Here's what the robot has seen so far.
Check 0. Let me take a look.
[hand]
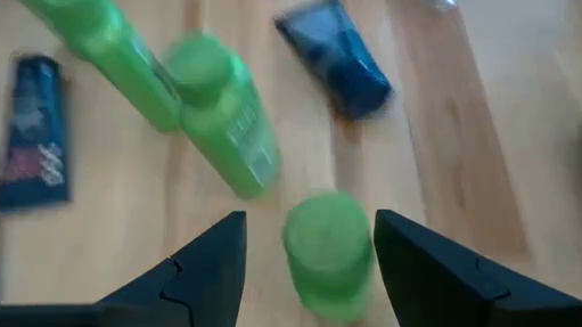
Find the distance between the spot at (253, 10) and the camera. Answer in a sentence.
The depth is 26.0cm.

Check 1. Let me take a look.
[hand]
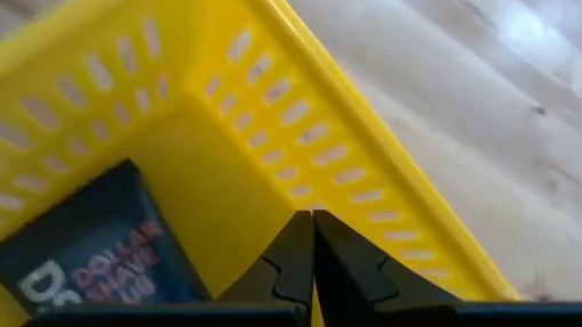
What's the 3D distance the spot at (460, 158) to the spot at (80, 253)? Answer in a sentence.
I'd say 14.9cm.

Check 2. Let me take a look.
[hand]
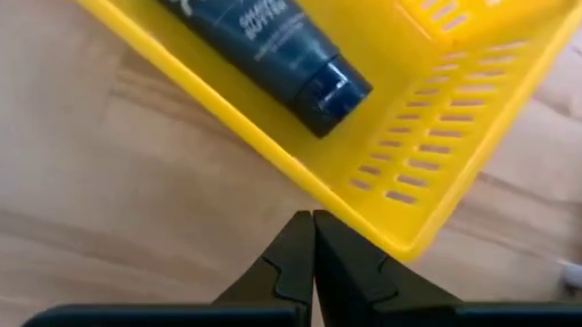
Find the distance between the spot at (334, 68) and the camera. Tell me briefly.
Depth: 14.1cm.

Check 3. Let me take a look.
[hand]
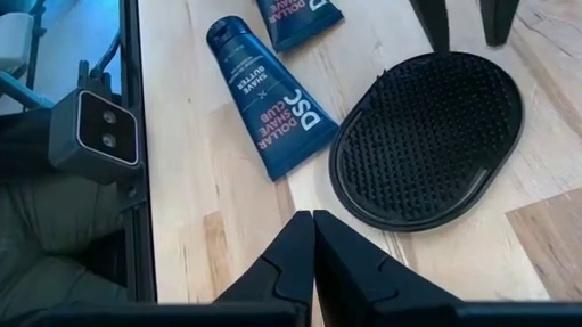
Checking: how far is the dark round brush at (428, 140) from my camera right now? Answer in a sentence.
I'd estimate 17.5cm.

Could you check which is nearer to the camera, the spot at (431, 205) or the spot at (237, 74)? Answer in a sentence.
The spot at (431, 205) is closest.

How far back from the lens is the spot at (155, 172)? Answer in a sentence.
It's about 24.3cm away.

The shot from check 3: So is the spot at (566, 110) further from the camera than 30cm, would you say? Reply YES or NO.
NO

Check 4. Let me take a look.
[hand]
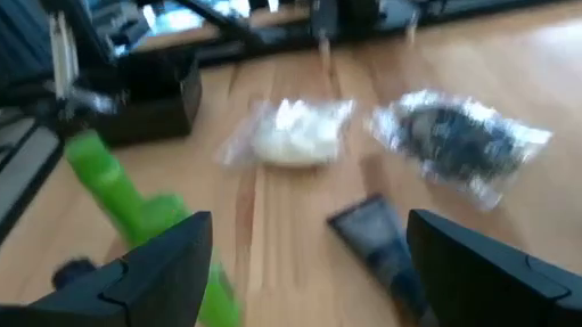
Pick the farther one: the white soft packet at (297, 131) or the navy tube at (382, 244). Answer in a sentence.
The white soft packet is more distant.

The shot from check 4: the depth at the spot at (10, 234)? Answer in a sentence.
I'd estimate 31.8cm.

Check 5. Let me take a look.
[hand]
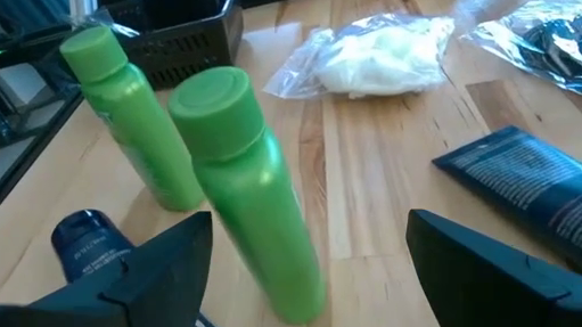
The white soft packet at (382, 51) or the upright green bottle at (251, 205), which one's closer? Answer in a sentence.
The upright green bottle is nearer.

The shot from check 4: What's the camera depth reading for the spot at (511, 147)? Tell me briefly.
Approximately 28.2cm.

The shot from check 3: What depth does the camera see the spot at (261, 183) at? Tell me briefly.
Roughly 20.7cm.

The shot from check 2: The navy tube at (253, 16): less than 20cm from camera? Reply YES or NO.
YES

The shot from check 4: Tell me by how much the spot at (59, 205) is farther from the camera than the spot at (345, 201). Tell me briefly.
Close to 5.7cm.

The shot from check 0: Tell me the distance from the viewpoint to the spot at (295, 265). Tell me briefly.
9.3cm.

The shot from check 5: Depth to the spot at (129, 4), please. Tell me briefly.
Around 35.3cm.

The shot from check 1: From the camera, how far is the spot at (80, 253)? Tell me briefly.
Roughly 9.8cm.

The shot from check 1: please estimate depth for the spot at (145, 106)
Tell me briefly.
Estimated at 10.4cm.

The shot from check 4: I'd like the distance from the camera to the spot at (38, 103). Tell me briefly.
About 51.9cm from the camera.

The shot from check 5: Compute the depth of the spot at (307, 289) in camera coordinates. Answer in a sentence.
I'd estimate 13.3cm.

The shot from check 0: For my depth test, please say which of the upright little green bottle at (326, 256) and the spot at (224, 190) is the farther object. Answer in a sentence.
The spot at (224, 190) is further away.

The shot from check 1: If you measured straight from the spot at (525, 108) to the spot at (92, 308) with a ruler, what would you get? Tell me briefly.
approx 20.2cm

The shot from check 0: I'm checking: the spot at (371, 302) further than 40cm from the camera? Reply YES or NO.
NO

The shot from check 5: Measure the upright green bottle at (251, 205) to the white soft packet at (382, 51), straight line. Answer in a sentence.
The distance is about 16.3cm.

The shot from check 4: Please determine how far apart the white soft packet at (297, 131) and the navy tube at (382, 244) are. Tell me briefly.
roughly 12.4cm

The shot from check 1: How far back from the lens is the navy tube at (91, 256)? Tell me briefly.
Somewhere near 9.8cm.

